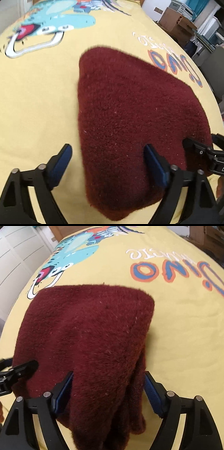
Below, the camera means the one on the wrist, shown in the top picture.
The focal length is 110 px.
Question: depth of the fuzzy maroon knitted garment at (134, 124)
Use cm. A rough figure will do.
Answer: 12 centimeters from the camera.

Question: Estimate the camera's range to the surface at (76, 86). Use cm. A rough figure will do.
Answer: About 21 centimeters.

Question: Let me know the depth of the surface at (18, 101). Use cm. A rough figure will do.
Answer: 16 centimeters from the camera.

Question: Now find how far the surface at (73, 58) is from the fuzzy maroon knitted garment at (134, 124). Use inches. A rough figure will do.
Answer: They're about 9 inches apart.

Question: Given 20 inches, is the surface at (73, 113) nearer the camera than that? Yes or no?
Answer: yes

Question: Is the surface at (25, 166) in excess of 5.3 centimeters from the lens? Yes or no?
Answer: yes

